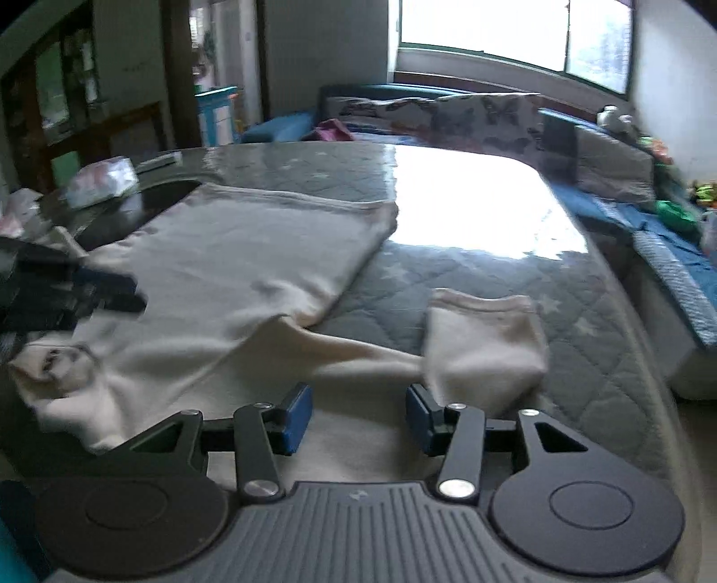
Question: From this vantage point, how far off is the cream shirt @ (250,251) (m)?
Answer: about 0.28 m

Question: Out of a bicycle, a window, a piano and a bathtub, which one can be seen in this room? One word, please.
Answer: Window

Question: i need the depth for the sofa @ (448,117)
Measure in m.
Answer: about 1.55 m

Question: Compare the depth of point (438,72) and point (327,36). Which is farther?
Answer: point (438,72)

Question: please estimate depth for point (349,429)
Measure in m.
Answer: about 0.16 m

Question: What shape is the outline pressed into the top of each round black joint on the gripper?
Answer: a circle

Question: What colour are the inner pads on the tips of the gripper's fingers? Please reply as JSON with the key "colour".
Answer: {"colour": "blue"}

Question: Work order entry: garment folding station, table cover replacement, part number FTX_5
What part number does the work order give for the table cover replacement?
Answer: FTX_5

